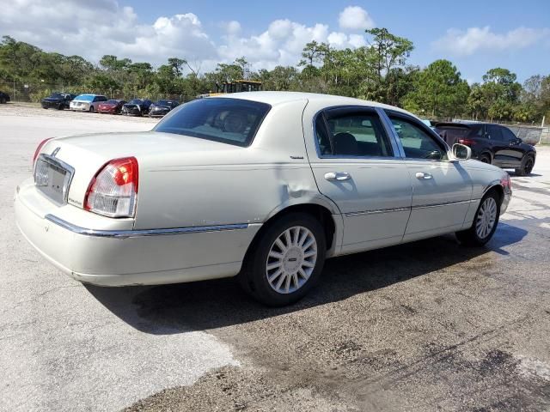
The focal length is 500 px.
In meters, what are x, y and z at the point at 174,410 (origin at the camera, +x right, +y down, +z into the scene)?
(-0.51, 1.04, 2.51)

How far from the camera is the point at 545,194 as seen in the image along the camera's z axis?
38.0 ft

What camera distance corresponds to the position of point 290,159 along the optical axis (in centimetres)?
370

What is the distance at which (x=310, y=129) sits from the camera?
12.9 ft

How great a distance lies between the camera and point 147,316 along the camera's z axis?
3.56m

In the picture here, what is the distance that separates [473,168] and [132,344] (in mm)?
4165

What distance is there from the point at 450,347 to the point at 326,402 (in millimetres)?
1210

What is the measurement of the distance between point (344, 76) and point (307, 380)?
7589 centimetres

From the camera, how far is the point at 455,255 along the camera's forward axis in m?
5.80

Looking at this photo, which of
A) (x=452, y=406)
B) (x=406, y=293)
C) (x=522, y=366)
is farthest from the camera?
(x=406, y=293)

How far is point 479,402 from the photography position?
2783 millimetres

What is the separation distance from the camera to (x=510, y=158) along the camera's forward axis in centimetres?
1516

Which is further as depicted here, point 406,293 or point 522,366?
point 406,293

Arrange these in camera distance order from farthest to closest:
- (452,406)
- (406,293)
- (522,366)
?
(406,293), (522,366), (452,406)

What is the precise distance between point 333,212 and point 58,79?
2941 inches

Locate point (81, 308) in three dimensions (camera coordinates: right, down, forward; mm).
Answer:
(-1405, 745, 3594)

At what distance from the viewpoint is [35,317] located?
11.2ft

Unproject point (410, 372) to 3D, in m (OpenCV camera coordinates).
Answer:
(0.83, 1.03, 3.05)

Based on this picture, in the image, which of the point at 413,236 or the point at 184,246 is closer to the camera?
the point at 184,246

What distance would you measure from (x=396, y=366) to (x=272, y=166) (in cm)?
158

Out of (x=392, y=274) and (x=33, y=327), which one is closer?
(x=33, y=327)

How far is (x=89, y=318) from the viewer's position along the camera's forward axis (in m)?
3.45

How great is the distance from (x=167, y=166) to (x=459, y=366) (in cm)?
225
